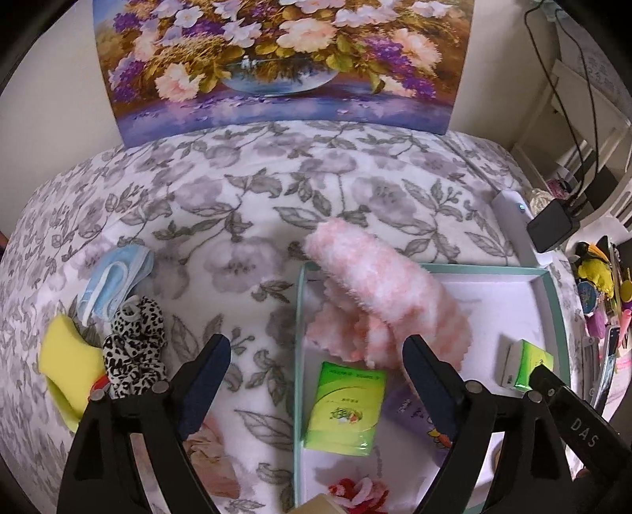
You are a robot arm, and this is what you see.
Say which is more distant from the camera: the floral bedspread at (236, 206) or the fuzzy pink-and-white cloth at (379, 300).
floral bedspread
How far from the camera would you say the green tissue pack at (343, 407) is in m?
0.142
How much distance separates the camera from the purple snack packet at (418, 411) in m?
0.146
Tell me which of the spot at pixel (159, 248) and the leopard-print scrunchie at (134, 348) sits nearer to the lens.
leopard-print scrunchie at (134, 348)
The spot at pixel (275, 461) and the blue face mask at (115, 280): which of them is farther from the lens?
blue face mask at (115, 280)
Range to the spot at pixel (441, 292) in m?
0.157
